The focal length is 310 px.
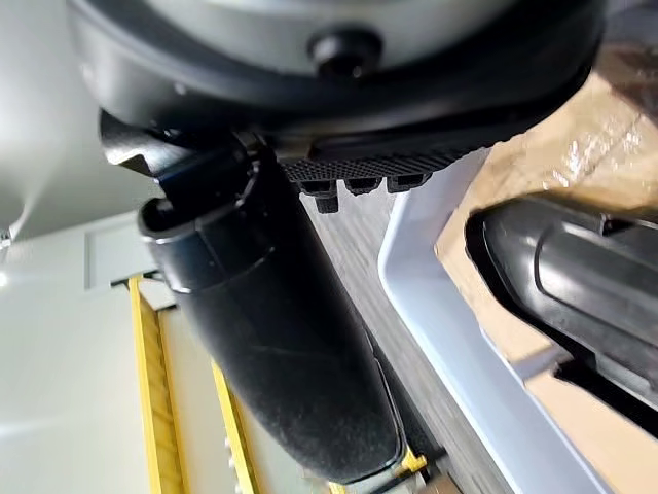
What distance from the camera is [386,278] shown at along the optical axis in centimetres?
47.4

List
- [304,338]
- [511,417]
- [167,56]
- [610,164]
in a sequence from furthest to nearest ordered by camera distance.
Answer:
[511,417] > [610,164] > [304,338] > [167,56]

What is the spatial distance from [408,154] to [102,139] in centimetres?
6.0

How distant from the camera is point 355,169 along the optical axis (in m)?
0.08

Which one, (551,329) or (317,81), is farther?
(551,329)

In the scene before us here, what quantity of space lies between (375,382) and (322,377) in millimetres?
18

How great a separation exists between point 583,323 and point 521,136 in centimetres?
18.9

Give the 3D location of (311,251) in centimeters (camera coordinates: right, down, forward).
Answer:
(-0.3, -0.1, 6.7)

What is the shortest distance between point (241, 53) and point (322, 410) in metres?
0.07

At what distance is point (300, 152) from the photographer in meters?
0.06

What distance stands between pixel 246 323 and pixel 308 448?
36 millimetres

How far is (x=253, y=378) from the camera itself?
6.5 centimetres

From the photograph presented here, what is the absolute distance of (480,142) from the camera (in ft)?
0.22

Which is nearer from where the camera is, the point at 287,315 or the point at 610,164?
the point at 287,315

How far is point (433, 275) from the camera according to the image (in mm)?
471

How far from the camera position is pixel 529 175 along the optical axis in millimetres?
315

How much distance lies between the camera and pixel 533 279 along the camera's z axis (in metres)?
0.31

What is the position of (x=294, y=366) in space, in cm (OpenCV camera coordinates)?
(-0.7, 2.3, 6.5)

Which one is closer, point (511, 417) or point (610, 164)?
point (610, 164)

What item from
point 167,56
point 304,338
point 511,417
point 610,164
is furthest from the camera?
point 511,417

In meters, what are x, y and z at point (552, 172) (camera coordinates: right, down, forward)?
(0.218, -0.083, 0.295)

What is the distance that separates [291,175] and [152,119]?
3.5cm

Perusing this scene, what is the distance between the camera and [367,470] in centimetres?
7.9
